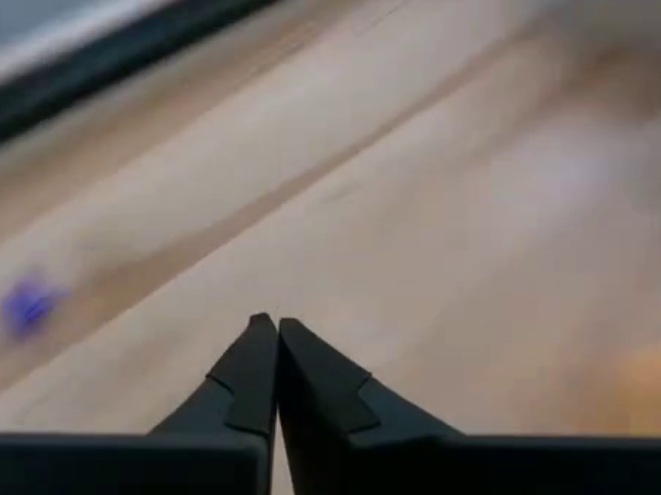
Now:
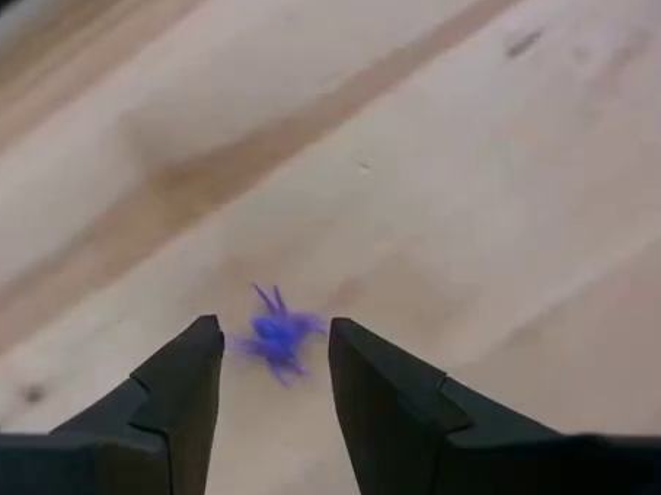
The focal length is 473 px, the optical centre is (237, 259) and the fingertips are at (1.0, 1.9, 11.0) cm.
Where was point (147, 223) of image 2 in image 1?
[84, 314]
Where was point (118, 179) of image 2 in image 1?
[70, 277]
